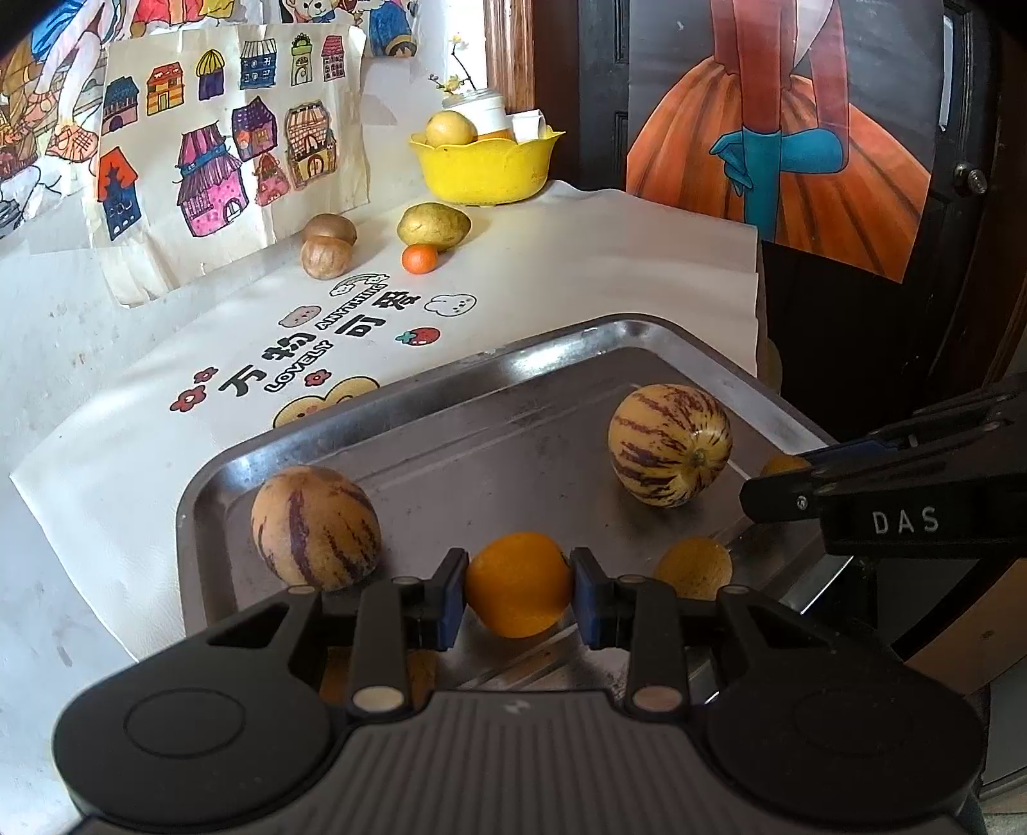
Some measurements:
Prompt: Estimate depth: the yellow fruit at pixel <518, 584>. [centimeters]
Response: 13.0cm

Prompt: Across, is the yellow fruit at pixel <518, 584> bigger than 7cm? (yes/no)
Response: no

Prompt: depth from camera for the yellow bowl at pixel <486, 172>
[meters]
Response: 0.526m

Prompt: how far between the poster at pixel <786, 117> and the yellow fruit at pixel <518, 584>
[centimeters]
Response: 91.4cm

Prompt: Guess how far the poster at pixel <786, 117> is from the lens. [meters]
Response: 0.597m

